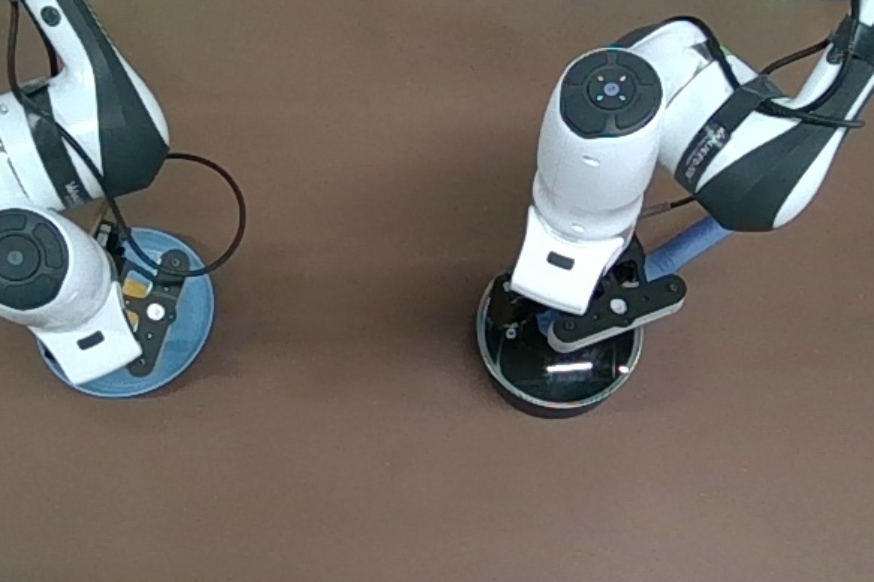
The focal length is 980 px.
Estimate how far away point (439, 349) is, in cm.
109.5
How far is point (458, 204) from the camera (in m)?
1.152
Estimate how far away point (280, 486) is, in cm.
104.7
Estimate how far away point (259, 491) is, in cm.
104.6
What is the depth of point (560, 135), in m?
0.671
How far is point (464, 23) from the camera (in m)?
1.219
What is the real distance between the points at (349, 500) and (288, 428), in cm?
10.5
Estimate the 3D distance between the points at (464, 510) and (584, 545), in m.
0.131
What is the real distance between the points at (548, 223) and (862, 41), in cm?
25.2
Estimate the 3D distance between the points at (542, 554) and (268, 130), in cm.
59.4
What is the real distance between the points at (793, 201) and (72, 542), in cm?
78.9
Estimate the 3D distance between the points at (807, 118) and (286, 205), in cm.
65.0
